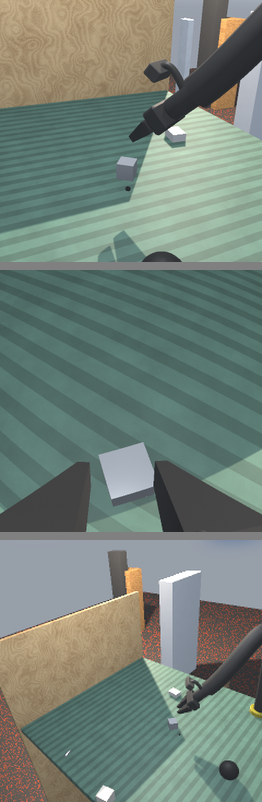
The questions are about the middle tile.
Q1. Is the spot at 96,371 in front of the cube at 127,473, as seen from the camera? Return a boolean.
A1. False

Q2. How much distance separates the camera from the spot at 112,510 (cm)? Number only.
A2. 21.1

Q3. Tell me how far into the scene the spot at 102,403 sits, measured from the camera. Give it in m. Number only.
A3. 0.266

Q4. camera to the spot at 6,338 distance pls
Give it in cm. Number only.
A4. 31.4

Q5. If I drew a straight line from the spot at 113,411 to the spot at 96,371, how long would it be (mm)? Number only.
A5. 54

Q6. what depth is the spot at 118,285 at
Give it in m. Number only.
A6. 0.376

